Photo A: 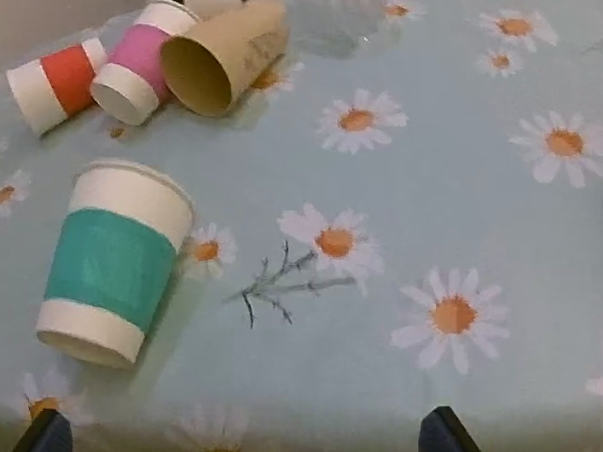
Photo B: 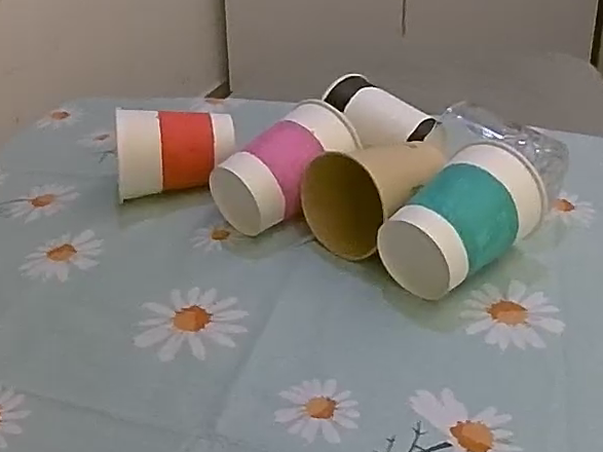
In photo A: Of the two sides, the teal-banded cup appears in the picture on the left.
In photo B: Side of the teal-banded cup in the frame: right.
